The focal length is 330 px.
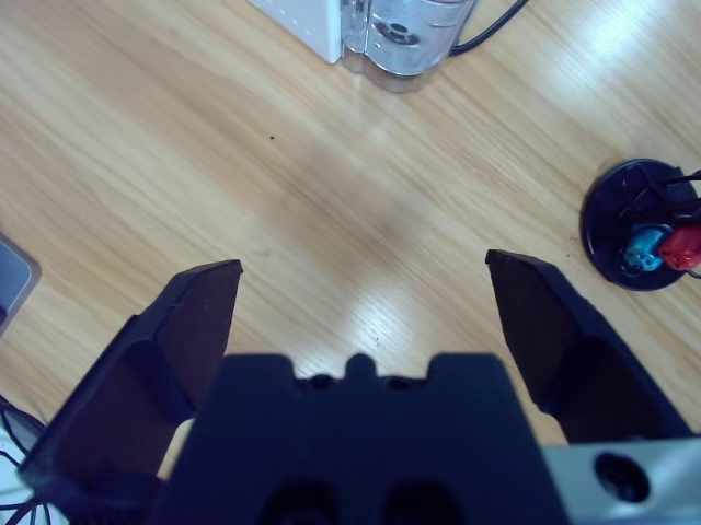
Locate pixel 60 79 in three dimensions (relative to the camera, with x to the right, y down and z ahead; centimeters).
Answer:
(-23.7, -15.8, 24.8)

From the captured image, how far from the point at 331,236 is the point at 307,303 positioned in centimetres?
5.8

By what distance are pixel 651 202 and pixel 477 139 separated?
5.94 inches

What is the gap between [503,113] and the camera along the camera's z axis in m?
0.266

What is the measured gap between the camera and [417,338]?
0.269 metres

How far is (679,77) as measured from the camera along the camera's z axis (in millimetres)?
272

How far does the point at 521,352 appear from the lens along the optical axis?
0.098m

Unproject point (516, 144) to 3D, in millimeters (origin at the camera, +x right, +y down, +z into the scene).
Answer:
(129, -110, 268)

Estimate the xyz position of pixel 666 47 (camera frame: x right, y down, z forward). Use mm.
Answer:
(270, -203, 270)

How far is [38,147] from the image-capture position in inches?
9.80

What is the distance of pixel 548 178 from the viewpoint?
0.886 ft

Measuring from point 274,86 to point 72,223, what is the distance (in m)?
0.192

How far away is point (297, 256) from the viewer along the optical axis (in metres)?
0.262

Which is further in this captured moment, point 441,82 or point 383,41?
point 441,82

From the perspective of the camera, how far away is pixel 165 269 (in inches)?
10.11

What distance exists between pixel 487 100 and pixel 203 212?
247mm

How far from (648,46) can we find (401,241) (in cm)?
27.7

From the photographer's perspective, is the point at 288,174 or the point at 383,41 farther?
the point at 288,174

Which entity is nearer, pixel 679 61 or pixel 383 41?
pixel 383 41

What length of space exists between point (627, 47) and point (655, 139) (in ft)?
0.272

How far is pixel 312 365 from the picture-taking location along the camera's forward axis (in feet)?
0.871
